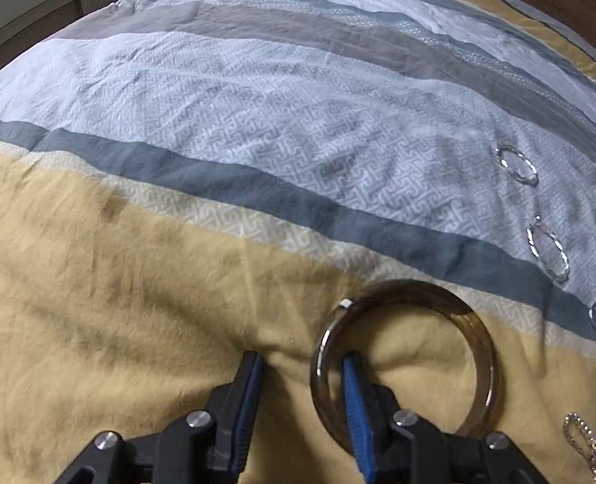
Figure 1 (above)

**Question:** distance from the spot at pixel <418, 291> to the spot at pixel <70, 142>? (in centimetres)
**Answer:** Best guess: 22.1cm.

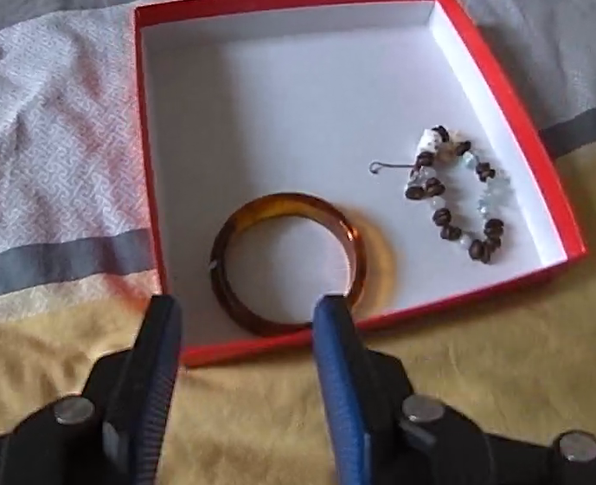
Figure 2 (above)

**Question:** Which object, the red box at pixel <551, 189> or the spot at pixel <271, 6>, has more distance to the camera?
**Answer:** the spot at pixel <271, 6>

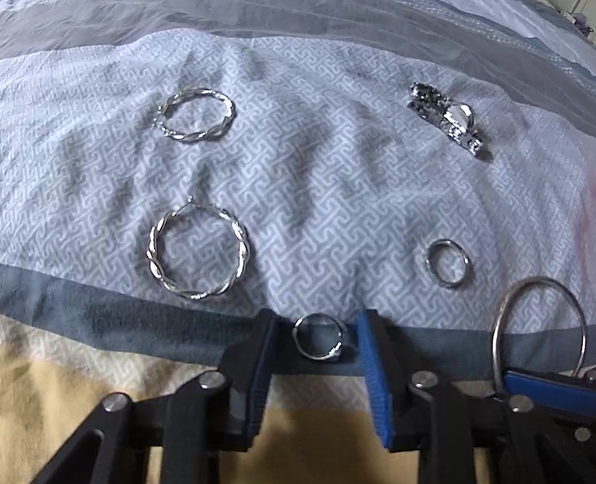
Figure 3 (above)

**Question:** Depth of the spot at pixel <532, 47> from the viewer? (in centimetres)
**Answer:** It's roughly 30.5cm from the lens.

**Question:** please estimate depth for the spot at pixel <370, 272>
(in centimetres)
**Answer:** The depth is 12.1cm.

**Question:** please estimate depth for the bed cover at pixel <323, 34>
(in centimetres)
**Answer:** 20.3cm.

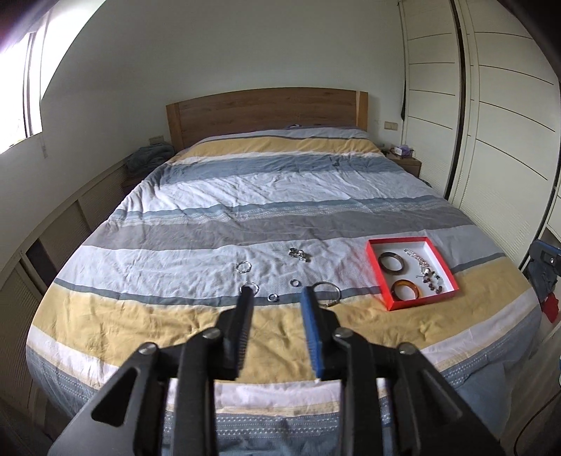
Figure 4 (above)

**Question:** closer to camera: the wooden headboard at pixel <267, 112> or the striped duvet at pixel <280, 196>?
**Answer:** The striped duvet.

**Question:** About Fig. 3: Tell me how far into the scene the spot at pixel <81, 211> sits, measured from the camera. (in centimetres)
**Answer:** Depth: 11.8cm.

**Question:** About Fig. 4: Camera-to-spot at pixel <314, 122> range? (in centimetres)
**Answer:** I'd estimate 172.7cm.

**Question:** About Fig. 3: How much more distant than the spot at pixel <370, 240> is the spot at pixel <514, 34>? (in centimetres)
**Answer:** The gap is 18.8cm.

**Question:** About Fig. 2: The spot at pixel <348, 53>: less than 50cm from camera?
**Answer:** Yes.

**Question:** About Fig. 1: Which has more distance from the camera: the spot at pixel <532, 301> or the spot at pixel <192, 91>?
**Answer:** The more distant is the spot at pixel <192, 91>.

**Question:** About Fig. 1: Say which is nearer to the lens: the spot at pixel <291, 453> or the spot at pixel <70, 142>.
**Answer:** Going with the spot at pixel <291, 453>.

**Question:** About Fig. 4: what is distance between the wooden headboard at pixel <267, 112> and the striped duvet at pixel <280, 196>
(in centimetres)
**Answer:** The distance is about 122.1cm.

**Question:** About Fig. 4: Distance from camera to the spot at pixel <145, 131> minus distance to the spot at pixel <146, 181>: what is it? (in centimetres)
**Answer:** Approximately 59.2cm.

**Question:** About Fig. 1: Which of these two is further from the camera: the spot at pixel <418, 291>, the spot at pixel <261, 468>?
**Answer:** the spot at pixel <418, 291>

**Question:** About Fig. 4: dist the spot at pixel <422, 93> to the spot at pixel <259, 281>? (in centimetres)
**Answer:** It's about 218.4cm.

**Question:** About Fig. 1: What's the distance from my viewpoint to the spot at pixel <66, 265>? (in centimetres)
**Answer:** About 11.4cm from the camera.

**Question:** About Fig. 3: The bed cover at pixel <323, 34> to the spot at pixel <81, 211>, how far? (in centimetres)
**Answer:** I get 19.6cm.

